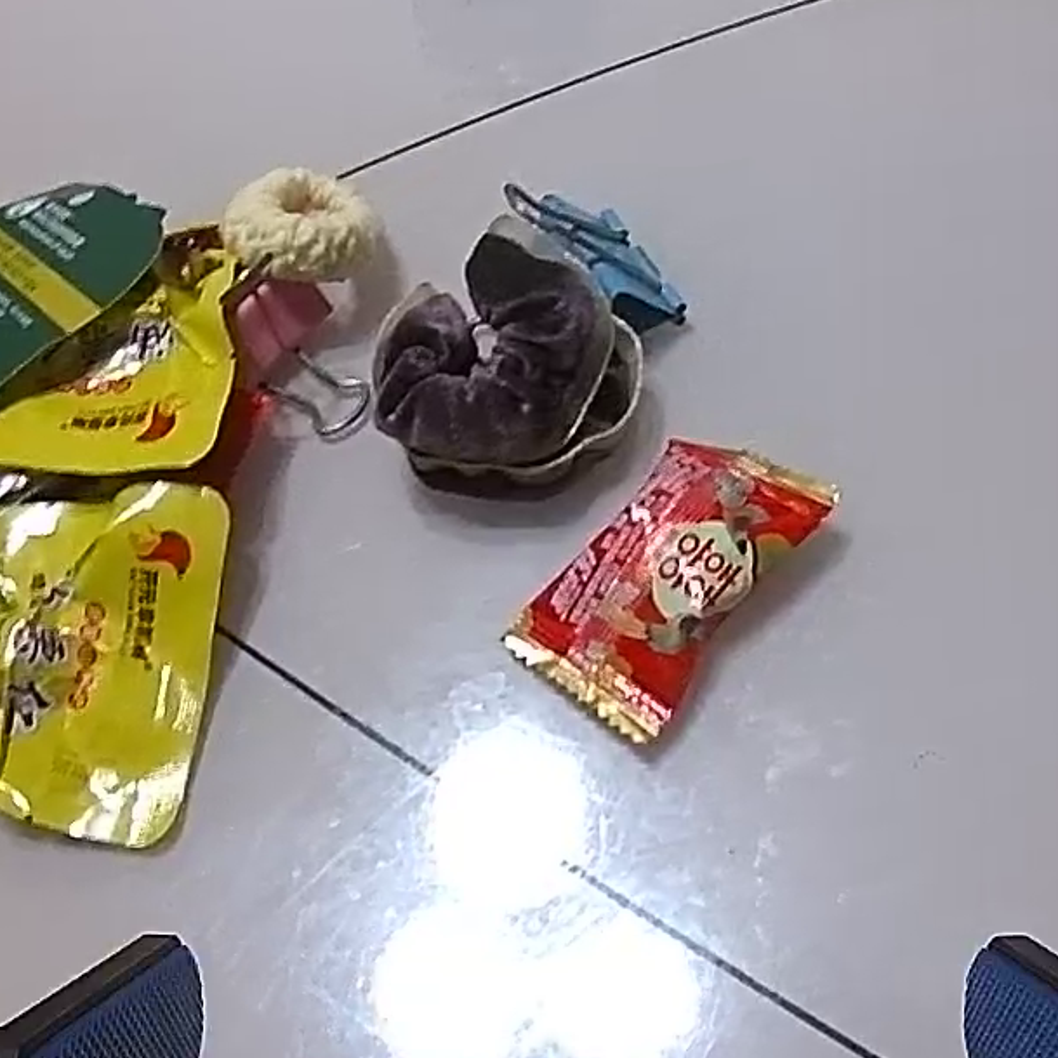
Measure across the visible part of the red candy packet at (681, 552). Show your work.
Real span ≈ 6.7 cm
Opposite edges: (571, 697), (755, 457)
Apparent span = √((755 - 571)² + (697 - 457)²) = 302 px
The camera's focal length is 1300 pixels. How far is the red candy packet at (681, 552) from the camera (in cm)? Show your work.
Distance = focal length × real span / apparent span = 1300 × 6.7 / 302 = 28.8 cm
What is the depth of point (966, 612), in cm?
27.8
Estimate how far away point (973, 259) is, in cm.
32.3
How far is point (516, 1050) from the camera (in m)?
0.247
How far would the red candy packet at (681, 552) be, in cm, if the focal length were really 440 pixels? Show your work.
Distance = focal length × real span / apparent span = 440 × 6.7 / 302 = 9.8 cm
